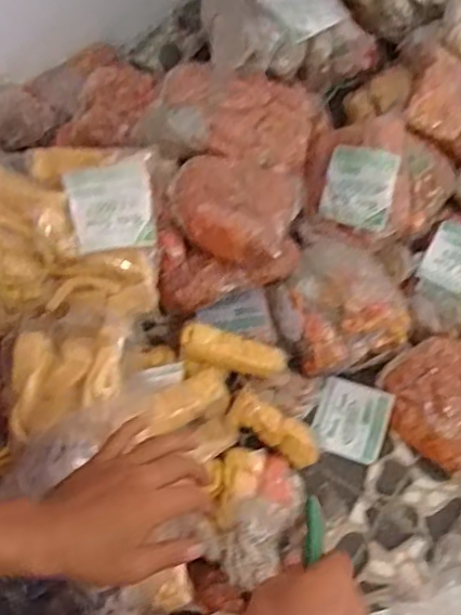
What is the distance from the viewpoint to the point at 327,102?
46.20 inches

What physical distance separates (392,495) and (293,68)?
23.04 inches

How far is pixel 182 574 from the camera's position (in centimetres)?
74.1

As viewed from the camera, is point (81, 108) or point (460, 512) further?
point (81, 108)

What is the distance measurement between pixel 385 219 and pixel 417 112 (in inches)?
5.54

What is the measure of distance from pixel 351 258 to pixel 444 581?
0.416 metres

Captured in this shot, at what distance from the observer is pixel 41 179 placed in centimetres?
78.6

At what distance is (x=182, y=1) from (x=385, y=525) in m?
0.927

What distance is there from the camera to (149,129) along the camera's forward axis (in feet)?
3.038

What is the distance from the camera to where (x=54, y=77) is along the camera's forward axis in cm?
106.3

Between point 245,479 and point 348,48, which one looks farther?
point 348,48

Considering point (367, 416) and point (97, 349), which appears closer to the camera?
point (97, 349)

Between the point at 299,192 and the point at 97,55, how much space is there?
427 millimetres

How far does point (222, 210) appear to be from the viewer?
86.6 cm

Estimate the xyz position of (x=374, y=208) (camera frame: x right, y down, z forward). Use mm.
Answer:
(185, -125, 908)

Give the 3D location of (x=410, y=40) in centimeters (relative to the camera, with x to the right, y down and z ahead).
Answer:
(27.4, -40.1, 110.1)

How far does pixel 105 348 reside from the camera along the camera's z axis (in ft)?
2.521

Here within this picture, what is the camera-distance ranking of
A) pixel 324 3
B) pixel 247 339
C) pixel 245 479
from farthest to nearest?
pixel 324 3 → pixel 247 339 → pixel 245 479

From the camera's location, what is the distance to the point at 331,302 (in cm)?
90.0

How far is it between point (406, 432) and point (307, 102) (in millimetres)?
460

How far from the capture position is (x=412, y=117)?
36.22 inches

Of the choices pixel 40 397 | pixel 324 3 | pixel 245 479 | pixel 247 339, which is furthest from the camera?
pixel 324 3

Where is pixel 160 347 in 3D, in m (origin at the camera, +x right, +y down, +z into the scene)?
(-0.091, 0.053, 0.902)
